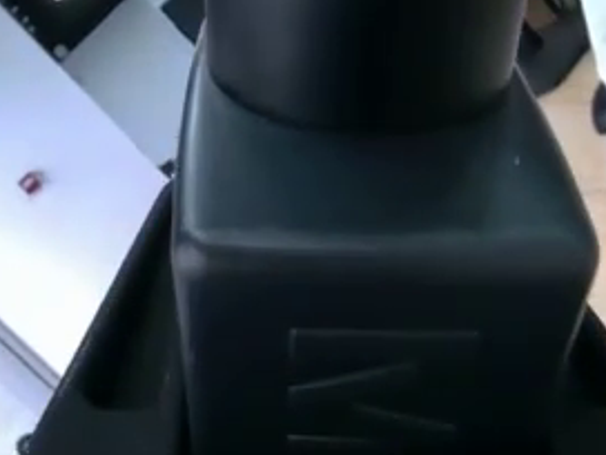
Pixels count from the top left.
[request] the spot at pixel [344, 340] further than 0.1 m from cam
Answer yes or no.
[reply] no
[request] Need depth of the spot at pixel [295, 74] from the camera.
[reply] around 0.067 m
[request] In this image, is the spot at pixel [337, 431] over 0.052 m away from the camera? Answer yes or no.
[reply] yes
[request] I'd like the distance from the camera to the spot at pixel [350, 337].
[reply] around 0.063 m
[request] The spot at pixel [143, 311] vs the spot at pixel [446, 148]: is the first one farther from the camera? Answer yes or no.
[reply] yes
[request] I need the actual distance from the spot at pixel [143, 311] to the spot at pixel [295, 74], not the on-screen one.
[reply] around 0.039 m
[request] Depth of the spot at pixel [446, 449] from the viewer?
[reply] around 0.072 m
